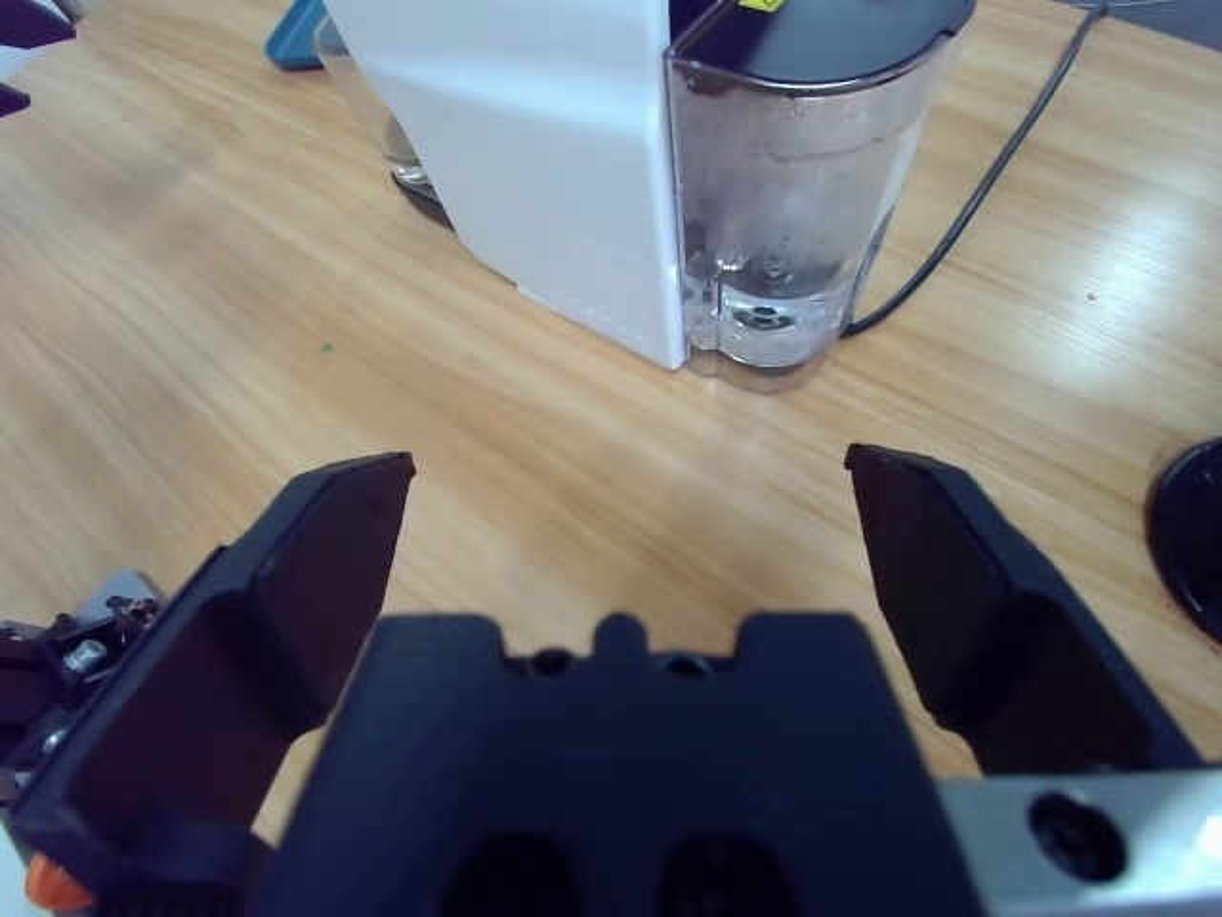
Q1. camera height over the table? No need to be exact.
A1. 274 millimeters

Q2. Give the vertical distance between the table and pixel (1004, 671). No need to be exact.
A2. 188 millimeters

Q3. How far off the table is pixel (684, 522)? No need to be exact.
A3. 0 millimeters

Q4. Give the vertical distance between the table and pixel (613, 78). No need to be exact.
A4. 156 millimeters

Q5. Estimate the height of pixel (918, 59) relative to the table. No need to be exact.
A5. 164 millimeters

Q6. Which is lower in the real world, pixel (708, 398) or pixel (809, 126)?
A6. Pixel (708, 398)

